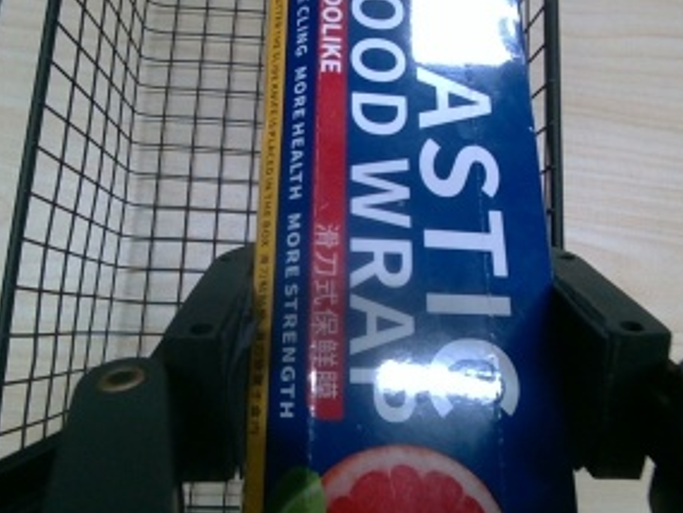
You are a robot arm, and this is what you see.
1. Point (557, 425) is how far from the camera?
~8.0 centimetres
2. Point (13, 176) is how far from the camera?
~22.0 centimetres
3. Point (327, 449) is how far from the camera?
~7.5 centimetres
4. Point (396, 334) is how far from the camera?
~8.1 centimetres
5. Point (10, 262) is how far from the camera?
~14.0 centimetres
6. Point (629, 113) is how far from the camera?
~24.0 centimetres
